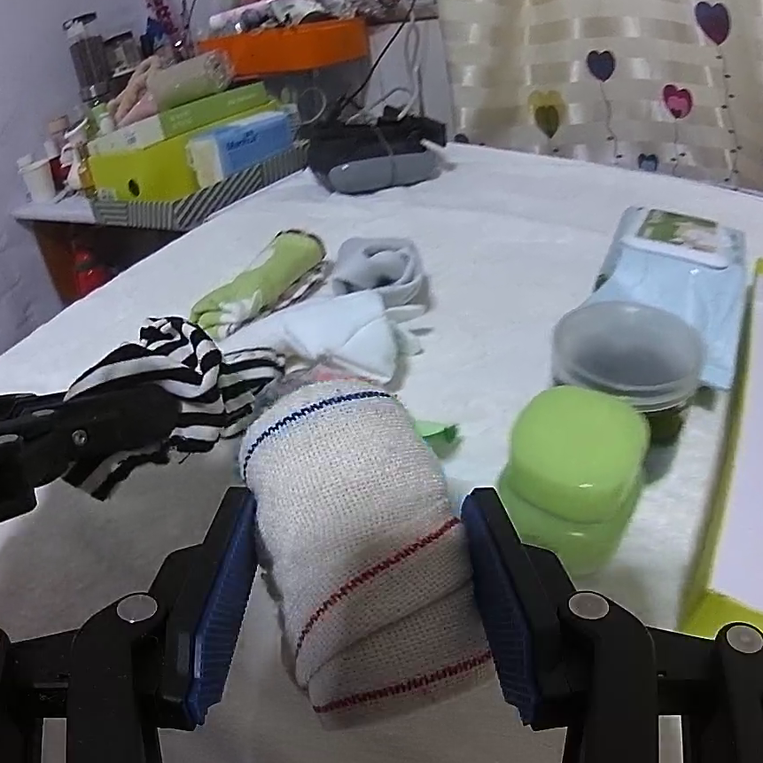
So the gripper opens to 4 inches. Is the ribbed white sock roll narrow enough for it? yes
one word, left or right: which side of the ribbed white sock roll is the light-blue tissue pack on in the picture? right
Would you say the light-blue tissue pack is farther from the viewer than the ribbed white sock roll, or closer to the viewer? farther
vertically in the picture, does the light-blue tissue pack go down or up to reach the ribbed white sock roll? down
